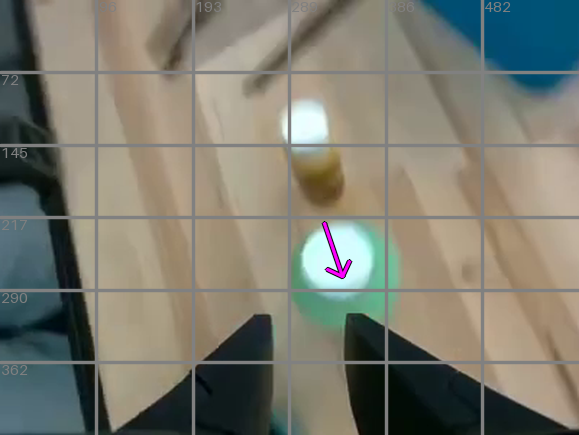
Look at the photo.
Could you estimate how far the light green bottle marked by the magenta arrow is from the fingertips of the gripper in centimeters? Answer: Distance is 7.3 cm.
